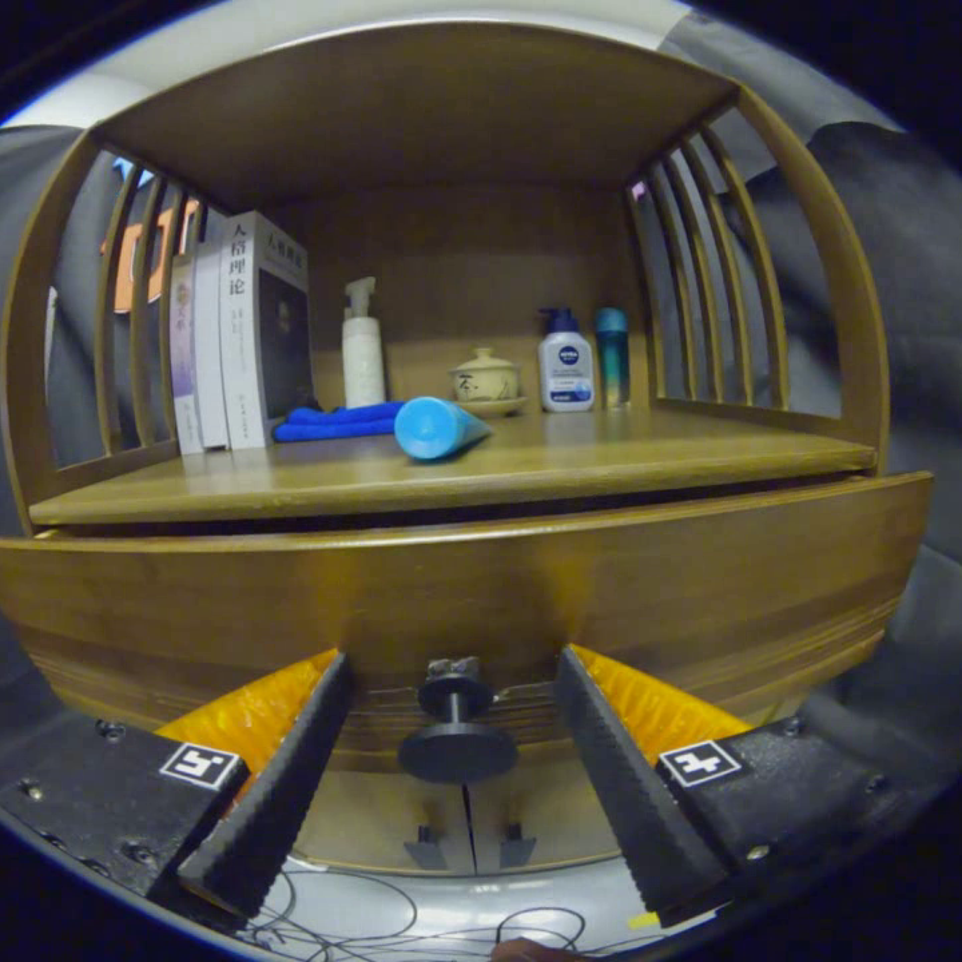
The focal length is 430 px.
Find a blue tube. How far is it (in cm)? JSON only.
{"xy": [437, 429], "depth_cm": 19.4}
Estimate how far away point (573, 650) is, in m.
0.139
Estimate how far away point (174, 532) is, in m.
0.161
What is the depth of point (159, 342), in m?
0.307
